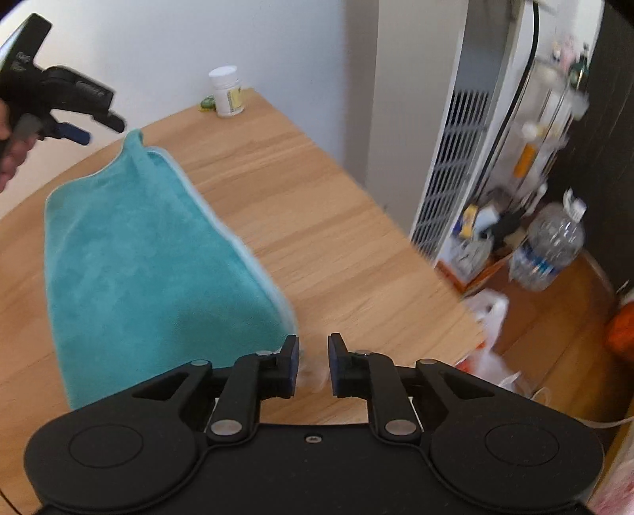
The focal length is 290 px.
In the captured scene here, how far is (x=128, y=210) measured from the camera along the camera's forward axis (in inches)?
11.01

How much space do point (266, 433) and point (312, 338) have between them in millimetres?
153

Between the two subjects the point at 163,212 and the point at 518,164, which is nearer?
the point at 163,212

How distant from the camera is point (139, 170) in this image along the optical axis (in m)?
0.315

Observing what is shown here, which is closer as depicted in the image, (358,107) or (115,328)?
(115,328)

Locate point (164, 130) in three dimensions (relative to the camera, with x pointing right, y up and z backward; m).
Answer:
(-0.240, 0.223, -0.387)

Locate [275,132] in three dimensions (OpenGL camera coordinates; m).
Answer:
(-0.054, 0.183, -0.360)

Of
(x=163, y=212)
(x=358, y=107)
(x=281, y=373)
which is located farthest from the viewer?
(x=358, y=107)

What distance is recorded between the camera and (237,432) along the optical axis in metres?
0.055

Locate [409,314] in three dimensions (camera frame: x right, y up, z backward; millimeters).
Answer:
(69, -31, -217)

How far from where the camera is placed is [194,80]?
38.0cm

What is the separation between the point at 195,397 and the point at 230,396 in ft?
0.035

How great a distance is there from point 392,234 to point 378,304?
2.79 inches

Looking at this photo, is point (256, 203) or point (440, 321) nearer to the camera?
point (440, 321)

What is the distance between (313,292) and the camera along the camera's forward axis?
8.99 inches

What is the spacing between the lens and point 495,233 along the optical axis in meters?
0.907

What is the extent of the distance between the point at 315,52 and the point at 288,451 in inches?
23.11

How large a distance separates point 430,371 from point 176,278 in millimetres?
215

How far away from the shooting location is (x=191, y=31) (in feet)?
1.018

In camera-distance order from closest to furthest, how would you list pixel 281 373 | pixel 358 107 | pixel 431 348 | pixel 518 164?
1. pixel 281 373
2. pixel 431 348
3. pixel 358 107
4. pixel 518 164

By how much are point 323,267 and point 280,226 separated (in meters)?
0.059

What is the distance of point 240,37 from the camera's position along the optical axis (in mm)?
359

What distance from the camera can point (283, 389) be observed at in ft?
0.305
